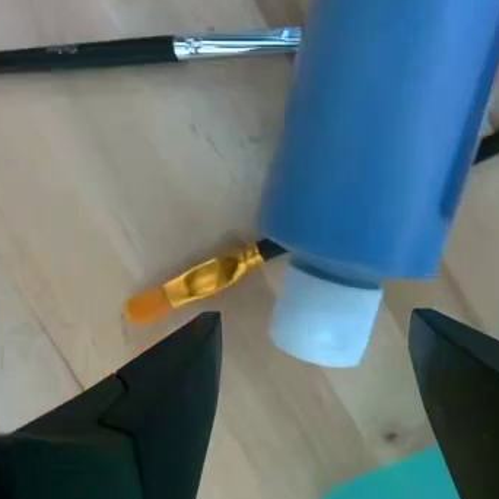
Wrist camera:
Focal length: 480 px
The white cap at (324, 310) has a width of 2.6 centimetres.
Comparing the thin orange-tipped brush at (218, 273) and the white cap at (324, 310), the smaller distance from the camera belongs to the white cap.
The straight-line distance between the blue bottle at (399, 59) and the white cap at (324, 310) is 6.0 centimetres.
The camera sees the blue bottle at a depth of 10.2 centimetres.
